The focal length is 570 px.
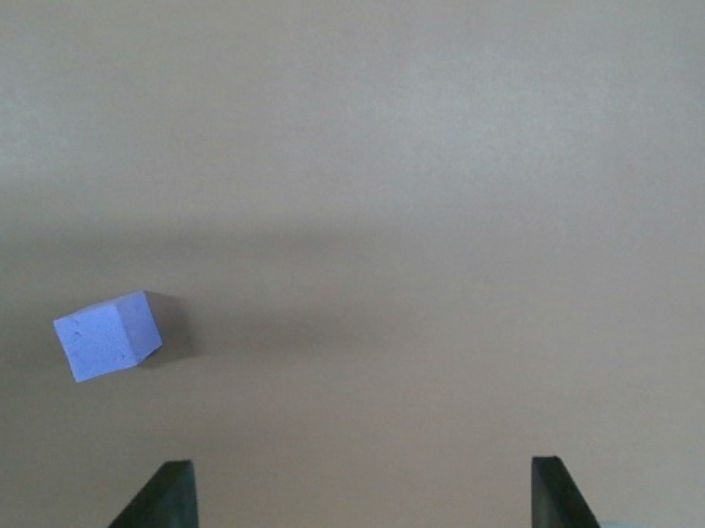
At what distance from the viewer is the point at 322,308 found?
0.589 meters

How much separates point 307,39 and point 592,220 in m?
0.333

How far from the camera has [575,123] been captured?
545 millimetres

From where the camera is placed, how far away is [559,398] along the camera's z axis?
59.3cm

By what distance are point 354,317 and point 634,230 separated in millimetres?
301

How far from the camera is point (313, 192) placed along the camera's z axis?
569 millimetres

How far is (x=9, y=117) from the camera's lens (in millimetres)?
569

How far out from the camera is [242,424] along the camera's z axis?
0.613 metres

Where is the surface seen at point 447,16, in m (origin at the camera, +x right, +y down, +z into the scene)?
(0.091, -0.236, 0.535)

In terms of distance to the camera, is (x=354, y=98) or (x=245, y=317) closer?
(x=354, y=98)

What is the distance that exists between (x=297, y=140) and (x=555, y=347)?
0.338m

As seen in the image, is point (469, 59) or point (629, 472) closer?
point (469, 59)

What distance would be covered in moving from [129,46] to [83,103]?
71 millimetres

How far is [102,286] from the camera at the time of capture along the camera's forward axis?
0.596 metres

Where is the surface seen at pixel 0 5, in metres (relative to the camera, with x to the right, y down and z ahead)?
(-0.324, -0.240, 0.552)

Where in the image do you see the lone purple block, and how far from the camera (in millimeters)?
(109, 337), 535 millimeters

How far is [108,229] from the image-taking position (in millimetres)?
585

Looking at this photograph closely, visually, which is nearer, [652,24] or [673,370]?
[652,24]
